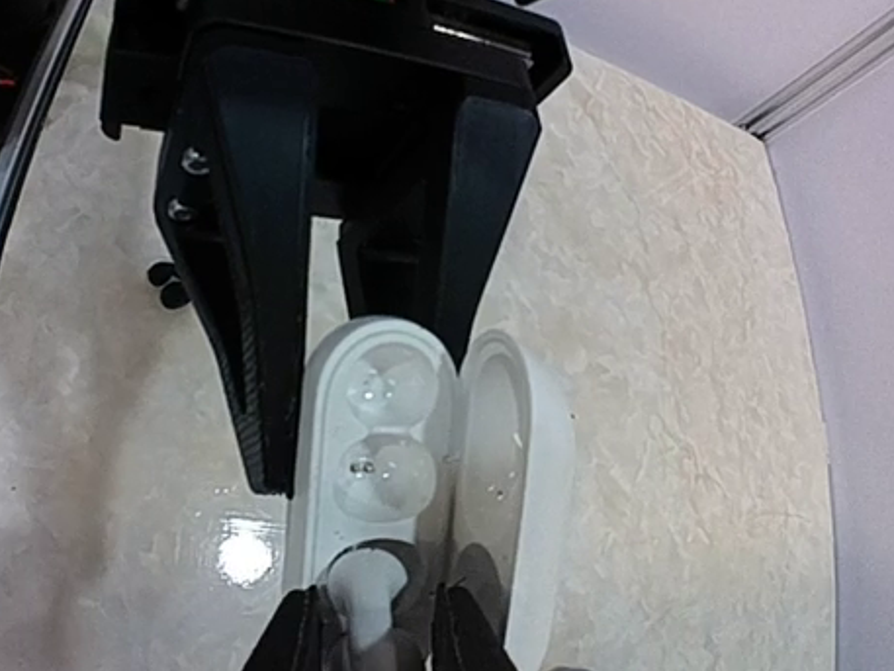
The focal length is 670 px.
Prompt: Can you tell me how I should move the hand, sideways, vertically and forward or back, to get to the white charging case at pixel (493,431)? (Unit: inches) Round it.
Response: 1 in to the right, 1 in up, 1 in forward

